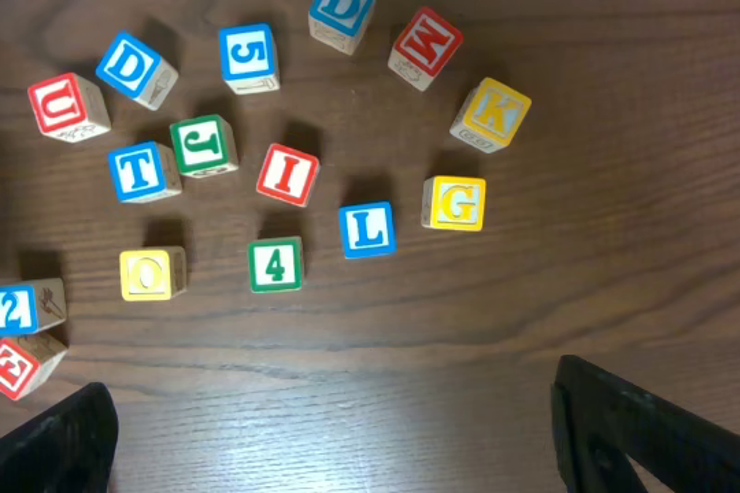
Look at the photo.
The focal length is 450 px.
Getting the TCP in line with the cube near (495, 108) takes 0.100m to the right and 0.037m up.
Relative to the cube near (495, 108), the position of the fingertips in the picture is lower.
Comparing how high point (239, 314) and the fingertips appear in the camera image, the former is higher.
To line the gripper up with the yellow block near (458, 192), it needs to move 0.079m to the right.
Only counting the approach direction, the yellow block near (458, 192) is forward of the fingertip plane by 0.175m.
